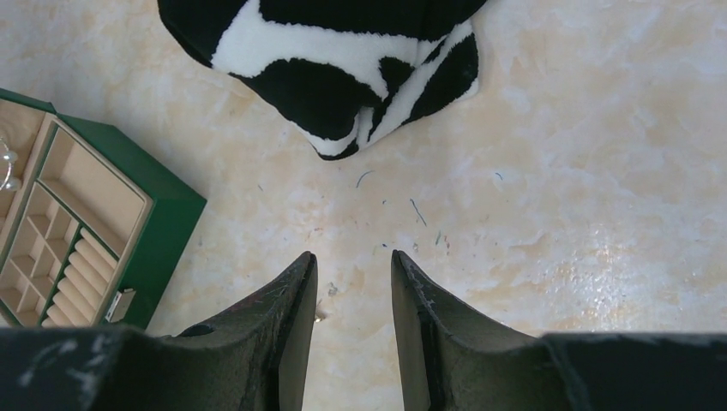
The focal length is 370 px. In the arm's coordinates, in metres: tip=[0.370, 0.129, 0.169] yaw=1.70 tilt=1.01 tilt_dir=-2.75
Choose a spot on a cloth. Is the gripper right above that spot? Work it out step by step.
Cloth: pixel (359, 64)
Going straight down, the gripper lands at: (431, 249)
Error right in the image ~ -0.025 m
Error up in the image ~ 0.115 m
Image right, in the arm's axes = (cos(yaw), sin(yaw)) = (cos(1.70), sin(1.70)) = (-0.129, 0.992)
Image up, in the arm's axes = (-sin(yaw), cos(yaw)) = (-0.992, -0.129)
Move = error right * image right + error up * image up = -0.025 * (-0.129, 0.992) + 0.115 * (-0.992, -0.129) = (-0.111, -0.040) m
Target = tip + move = (0.370, 0.129) + (-0.111, -0.040) = (0.259, 0.089) m
Distance to move = sqrt((-0.111)**2 + (-0.040)**2) = 0.118 m
Lined up (within 0.02 m)? 0.118 >= 0.02, so no
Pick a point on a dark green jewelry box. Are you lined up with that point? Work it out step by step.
Dark green jewelry box: pixel (99, 216)
Going straight down, the gripper lands at: (431, 249)
Error right in the image ~ -0.324 m
Error up in the image ~ 0.030 m
Image right, in the arm's axes = (cos(yaw), sin(yaw)) = (cos(1.70), sin(1.70)) = (-0.129, 0.992)
Image up, in the arm's axes = (-sin(yaw), cos(yaw)) = (-0.992, -0.129)
Move = error right * image right + error up * image up = -0.324 * (-0.129, 0.992) + 0.030 * (-0.992, -0.129) = (0.012, -0.325) m
Target = tip + move = (0.370, 0.129) + (0.012, -0.325) = (0.382, -0.196) m
Distance to move = sqrt(0.012**2 + (-0.325)**2) = 0.325 m
Lined up (within 0.02 m)? 0.325 >= 0.02, so no
